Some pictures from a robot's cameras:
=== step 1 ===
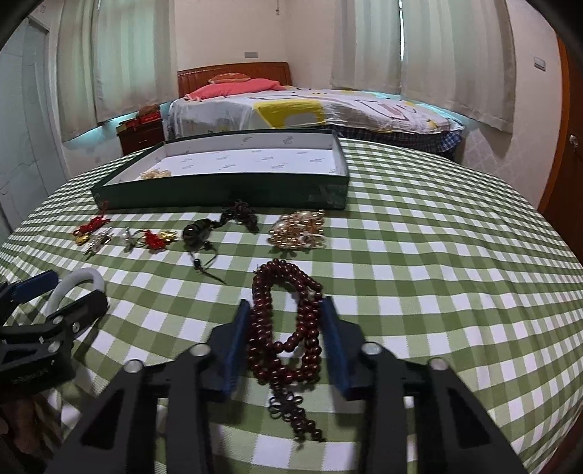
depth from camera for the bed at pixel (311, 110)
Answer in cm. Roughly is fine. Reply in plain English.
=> Maybe 60 centimetres.
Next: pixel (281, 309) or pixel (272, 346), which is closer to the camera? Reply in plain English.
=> I'd say pixel (272, 346).
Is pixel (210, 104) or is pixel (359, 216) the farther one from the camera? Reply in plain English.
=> Farther: pixel (210, 104)
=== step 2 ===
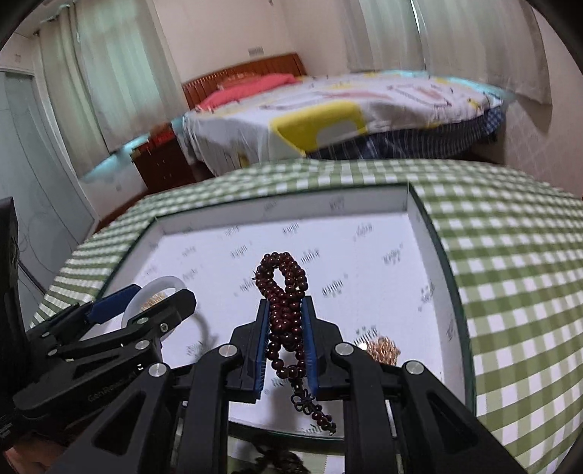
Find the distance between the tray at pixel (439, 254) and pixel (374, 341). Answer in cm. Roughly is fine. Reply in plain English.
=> approx 7 centimetres
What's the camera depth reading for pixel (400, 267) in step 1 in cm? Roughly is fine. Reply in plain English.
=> 15 centimetres, roughly.
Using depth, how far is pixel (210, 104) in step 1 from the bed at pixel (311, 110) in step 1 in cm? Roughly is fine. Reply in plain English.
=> ~47 centimetres
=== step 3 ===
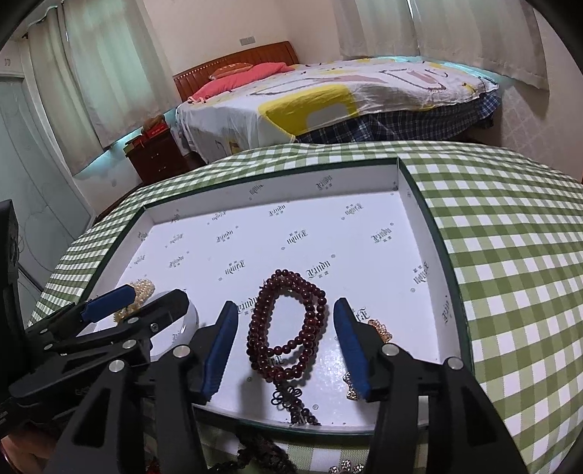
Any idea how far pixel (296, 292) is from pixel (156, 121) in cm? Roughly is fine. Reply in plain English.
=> Around 218 centimetres.
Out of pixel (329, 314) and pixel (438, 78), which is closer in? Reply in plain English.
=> Pixel (329, 314) is nearer the lens.
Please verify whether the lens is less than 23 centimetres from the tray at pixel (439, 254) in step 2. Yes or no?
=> Yes.
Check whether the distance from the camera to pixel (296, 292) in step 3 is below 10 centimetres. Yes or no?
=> No.
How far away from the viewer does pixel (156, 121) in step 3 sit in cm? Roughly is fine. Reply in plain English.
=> Somewhere near 162 centimetres.
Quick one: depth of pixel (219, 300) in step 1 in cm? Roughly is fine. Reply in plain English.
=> Depth: 13 centimetres.
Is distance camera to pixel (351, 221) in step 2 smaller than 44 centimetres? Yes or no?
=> Yes.
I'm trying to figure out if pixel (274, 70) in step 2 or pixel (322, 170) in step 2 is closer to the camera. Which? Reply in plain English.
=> Should be pixel (322, 170) in step 2.
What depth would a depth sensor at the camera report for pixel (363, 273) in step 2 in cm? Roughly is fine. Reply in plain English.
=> Close to 18 centimetres.
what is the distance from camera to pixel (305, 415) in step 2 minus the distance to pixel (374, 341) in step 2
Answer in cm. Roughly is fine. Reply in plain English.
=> Close to -3 centimetres.
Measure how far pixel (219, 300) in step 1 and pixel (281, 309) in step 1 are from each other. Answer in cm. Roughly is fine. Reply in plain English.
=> Around 4 centimetres.
